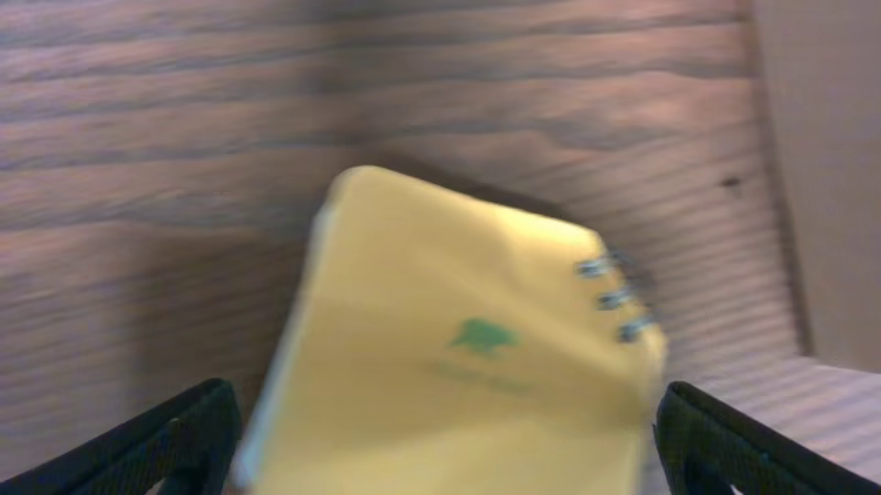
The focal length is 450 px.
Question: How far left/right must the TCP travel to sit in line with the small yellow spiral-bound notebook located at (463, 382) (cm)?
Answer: Right 0.6 centimetres.

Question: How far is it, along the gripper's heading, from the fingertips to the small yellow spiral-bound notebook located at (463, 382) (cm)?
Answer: ~1.1 centimetres.

